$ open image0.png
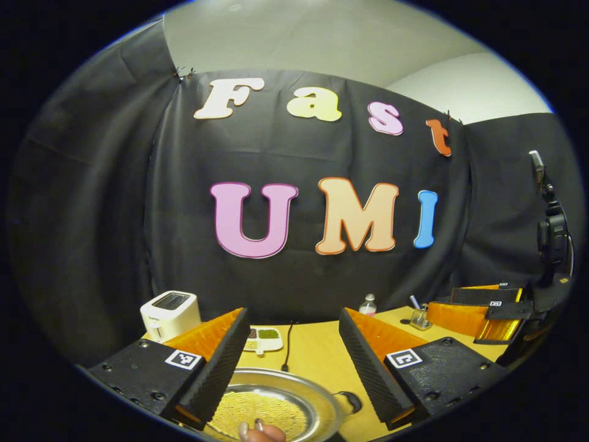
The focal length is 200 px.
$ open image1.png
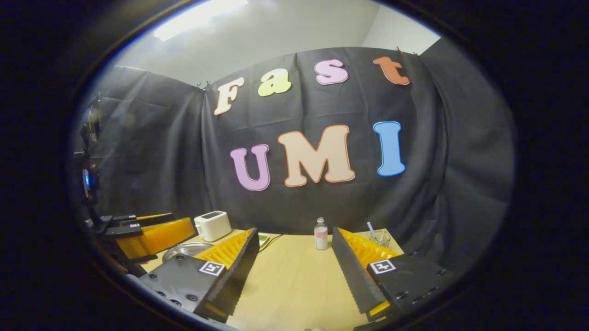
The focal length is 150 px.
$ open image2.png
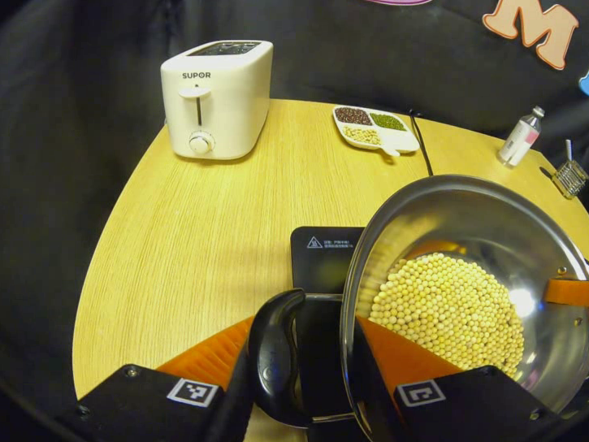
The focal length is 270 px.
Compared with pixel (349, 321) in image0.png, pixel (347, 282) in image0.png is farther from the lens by 589 mm.
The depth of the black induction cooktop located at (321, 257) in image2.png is 220 mm.
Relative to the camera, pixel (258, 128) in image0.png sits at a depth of 688 mm.
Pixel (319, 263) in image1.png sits 507 mm from the camera.
